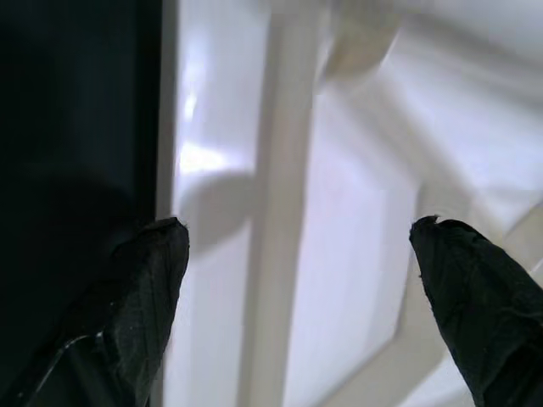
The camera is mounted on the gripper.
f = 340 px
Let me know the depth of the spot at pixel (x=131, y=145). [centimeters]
About 12.3 cm
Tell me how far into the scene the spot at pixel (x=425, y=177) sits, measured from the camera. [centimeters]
About 17.5 cm
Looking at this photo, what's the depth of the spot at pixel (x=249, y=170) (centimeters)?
About 13.7 cm
